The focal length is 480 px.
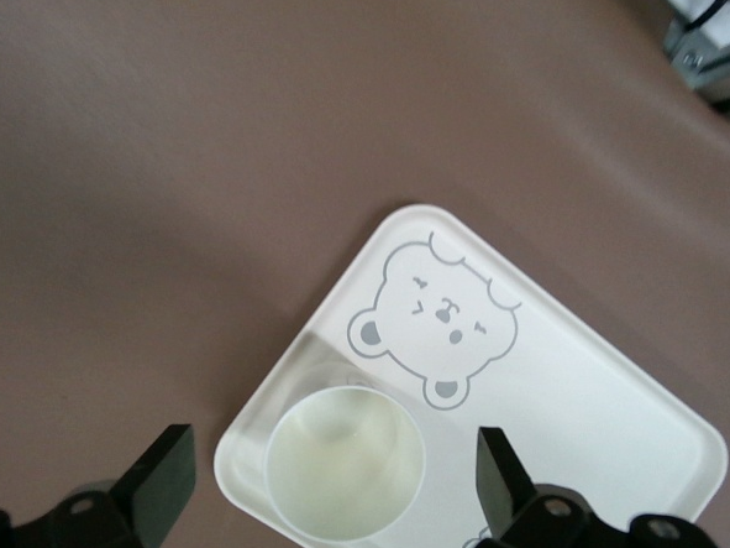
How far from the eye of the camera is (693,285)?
0.336 meters

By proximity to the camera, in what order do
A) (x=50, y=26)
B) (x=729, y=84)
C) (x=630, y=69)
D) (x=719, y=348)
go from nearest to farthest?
(x=50, y=26) → (x=729, y=84) → (x=630, y=69) → (x=719, y=348)

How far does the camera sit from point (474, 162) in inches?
12.07

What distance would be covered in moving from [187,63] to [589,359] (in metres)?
0.318

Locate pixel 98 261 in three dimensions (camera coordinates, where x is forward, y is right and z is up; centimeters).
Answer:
(27.9, -15.6, 0.7)

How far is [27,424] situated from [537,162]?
1.158 feet

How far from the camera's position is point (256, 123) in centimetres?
28.6

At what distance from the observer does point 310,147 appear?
29.1 cm

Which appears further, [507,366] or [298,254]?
[507,366]

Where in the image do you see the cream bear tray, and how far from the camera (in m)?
[586, 390], 0.326 m

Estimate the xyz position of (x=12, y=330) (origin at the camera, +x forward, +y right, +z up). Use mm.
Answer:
(275, -204, -33)

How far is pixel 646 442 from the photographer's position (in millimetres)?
336

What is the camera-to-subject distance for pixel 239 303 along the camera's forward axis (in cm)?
29.2

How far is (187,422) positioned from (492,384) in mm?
195

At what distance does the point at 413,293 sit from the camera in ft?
0.994

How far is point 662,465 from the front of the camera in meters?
0.340

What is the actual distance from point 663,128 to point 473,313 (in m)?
0.184

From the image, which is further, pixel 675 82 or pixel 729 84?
pixel 675 82
